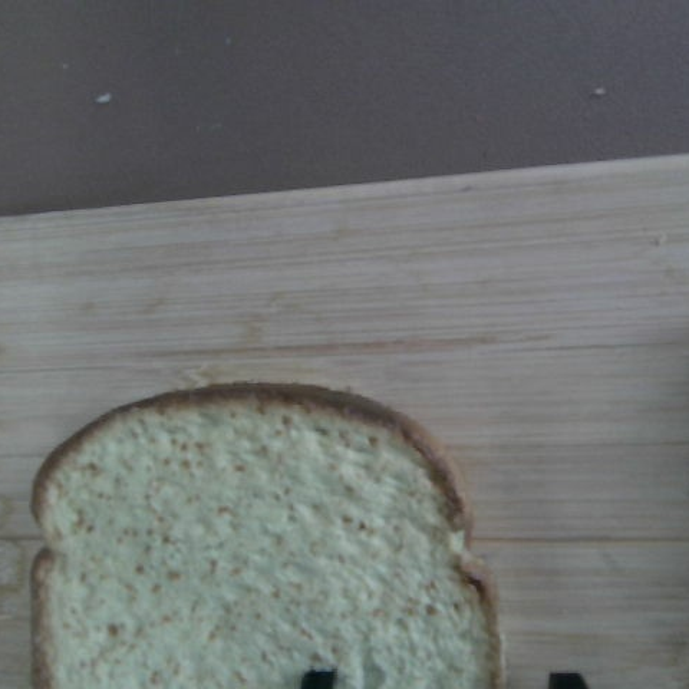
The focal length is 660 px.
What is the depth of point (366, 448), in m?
0.149
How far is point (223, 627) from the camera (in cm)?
15.5
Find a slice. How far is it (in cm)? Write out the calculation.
Pixel: (257, 546)
Edges: (42, 535), (467, 535)
Size in the image = 467 − 42 = 425 px
Actual size ≈ 10.1 cm
Distance = focal length × actual size / size in the image = 660 × 10.1 / 425 = 15.7 cm
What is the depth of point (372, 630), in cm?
15.1
